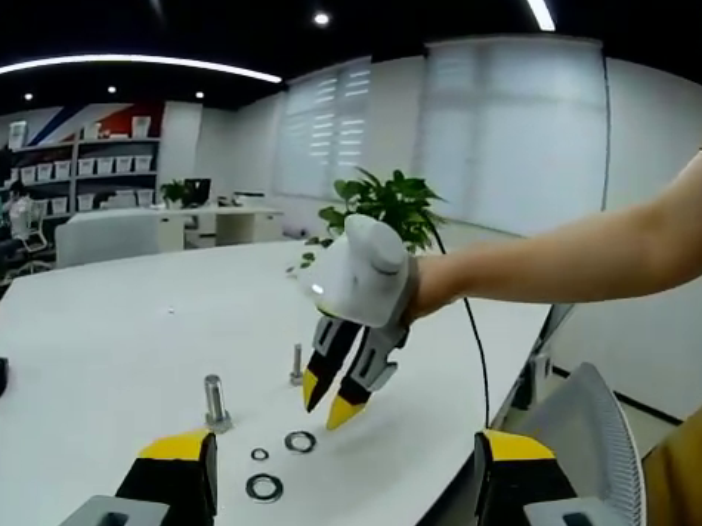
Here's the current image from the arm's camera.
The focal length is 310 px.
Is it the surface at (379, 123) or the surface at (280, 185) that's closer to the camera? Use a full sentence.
Measured from the camera, the closer of the surface at (379, 123) and the surface at (280, 185) is the surface at (379, 123).
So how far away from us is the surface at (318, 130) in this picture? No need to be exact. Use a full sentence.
Seen from the camera, the surface at (318, 130) lies at a depth of 12 ft.
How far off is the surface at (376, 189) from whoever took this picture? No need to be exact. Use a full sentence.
The camera is separated from the surface at (376, 189) by 3 ft.
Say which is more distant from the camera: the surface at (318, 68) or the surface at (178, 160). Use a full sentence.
Of the two, the surface at (318, 68) and the surface at (178, 160), the farther is the surface at (178, 160).
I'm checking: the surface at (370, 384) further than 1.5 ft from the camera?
No
